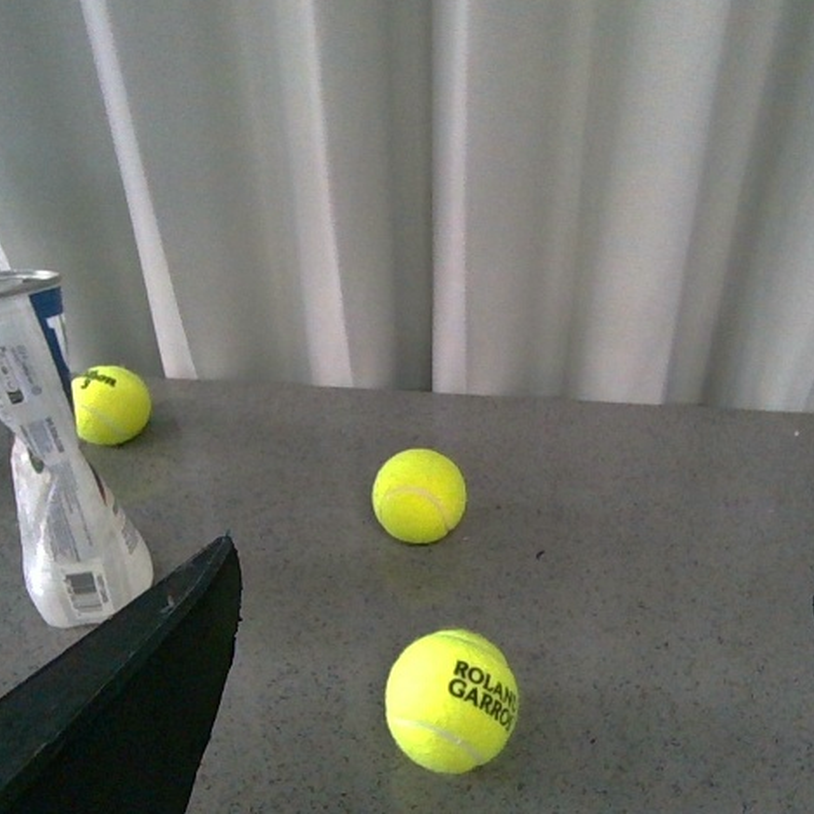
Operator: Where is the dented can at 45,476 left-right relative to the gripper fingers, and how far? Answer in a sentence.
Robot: The side-to-side move that centers the gripper on the dented can at 45,476 is 22.4 centimetres to the left.
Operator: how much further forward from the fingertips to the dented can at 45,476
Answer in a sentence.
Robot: Only counting the approach direction, the dented can at 45,476 is forward of the fingertip plane by 21.4 centimetres.
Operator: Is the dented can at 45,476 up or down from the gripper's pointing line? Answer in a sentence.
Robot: To aim directly at the dented can at 45,476, the end effector must shift, in its own frame, down.
